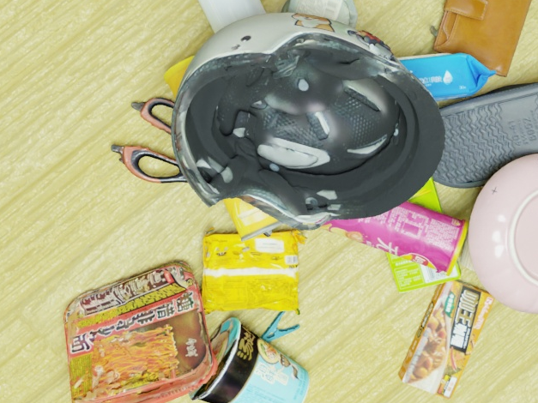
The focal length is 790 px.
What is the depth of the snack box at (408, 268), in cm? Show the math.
Edges: (427, 181), (457, 279)
Real span across the view ≈ 13.1 cm
Span in pixels = √((457 - 427)² + (279 - 181)²) = 102 px
Distance = focal length × real span / span in pixels = 790 × 13.1 / 102 = 101.5 cm
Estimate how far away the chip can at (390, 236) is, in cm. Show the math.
Edges: (328, 222), (453, 266)
Real span across the view ≈ 16.0 cm
Span in pixels = √((453 - 328)² + (266 - 222)²) = 133 px
Distance = focal length × real span / span in pixels = 790 × 16.0 / 133 = 95.0 cm
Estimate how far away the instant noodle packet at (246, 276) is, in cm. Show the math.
Edges: (202, 271), (298, 271)
Real span across the view ≈ 11.9 cm
Span in pixels = 298 - 202 = 96 px
Distance = focal length × real span / span in pixels = 790 × 11.9 / 96 = 97.9 cm
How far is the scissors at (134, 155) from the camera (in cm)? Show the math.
Edges: (134, 102), (253, 237)
Real span across the view ≈ 21.5 cm
Span in pixels = √((253 - 134)² + (237 - 102)²) = 180 px
Distance = focal length × real span / span in pixels = 790 × 21.5 / 180 = 94.4 cm
